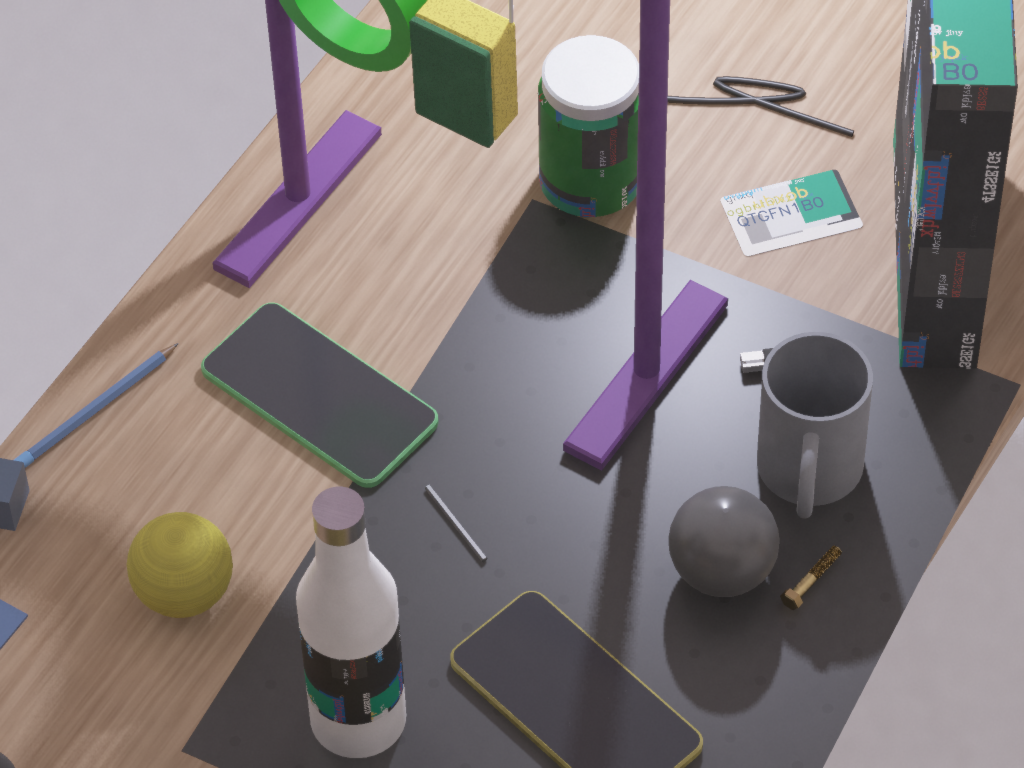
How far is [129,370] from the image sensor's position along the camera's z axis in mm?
2451

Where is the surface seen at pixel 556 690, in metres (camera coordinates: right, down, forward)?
(0.028, 0.191, 2.289)

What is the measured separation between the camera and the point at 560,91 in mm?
2434

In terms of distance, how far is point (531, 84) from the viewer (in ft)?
8.51

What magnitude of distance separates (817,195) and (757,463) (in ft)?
0.76

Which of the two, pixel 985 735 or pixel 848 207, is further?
pixel 985 735

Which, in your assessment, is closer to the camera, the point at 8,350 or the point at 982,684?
the point at 982,684

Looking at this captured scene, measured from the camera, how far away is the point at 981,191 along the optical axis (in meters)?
2.29

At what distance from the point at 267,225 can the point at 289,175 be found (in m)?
0.04

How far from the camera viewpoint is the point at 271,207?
251.6 centimetres

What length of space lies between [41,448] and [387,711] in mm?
324

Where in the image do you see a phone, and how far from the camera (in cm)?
[571,691], 228.8 cm

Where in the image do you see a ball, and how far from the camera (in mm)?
[179,564], 2286 mm

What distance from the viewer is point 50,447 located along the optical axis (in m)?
2.41

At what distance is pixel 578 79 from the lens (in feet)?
8.01

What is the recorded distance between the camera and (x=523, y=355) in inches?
96.56

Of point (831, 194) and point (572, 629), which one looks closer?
point (572, 629)

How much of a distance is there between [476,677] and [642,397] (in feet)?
0.78

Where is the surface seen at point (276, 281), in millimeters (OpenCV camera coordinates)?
(-160, -70, 2493)
